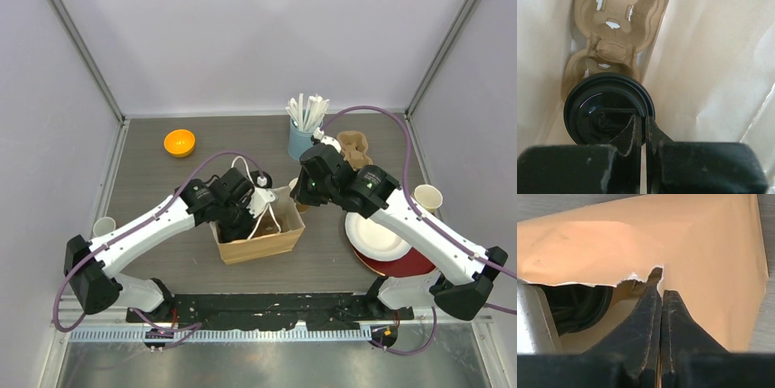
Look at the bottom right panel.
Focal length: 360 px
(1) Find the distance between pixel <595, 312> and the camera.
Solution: The depth is 0.315 metres.
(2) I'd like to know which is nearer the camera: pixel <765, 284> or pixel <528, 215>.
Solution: Pixel <765, 284> is nearer.
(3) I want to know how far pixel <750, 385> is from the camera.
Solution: That's 0.033 metres.
